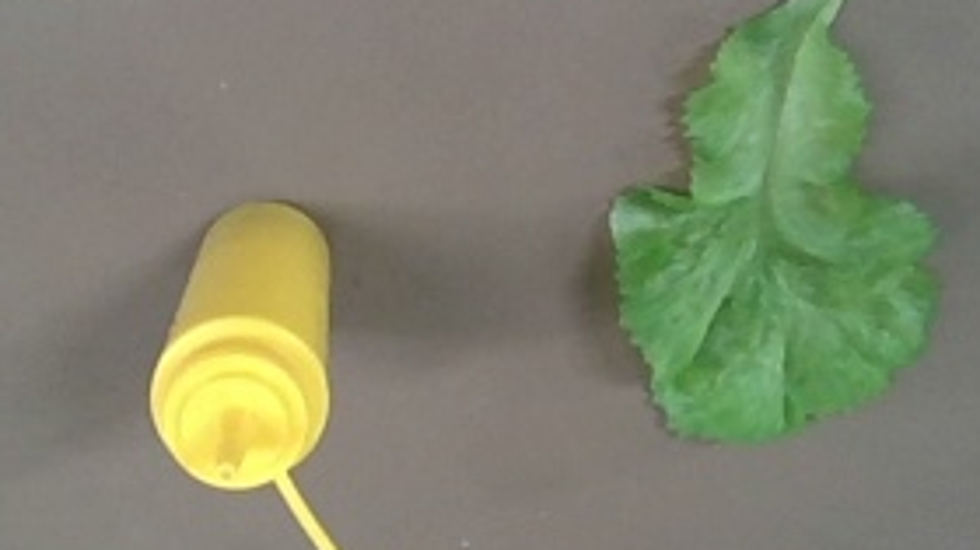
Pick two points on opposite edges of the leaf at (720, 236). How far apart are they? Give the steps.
Actual span: about 8.7 cm
Edge pixels: (617, 274), (858, 187)
Span in pixels = sqrt((858 - 617)^2 + (274 - 187)^2) = 256 px
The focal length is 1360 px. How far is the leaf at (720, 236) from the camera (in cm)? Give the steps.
Depth = focal length * actual span / span in pixels = 1360 * 8.7 / 256 = 46.2 cm
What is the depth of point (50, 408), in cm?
50.7
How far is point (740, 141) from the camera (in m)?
0.473
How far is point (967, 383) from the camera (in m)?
0.511
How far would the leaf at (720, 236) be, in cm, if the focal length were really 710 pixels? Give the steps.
Depth = focal length * actual span / span in pixels = 710 * 8.7 / 256 = 24.1 cm
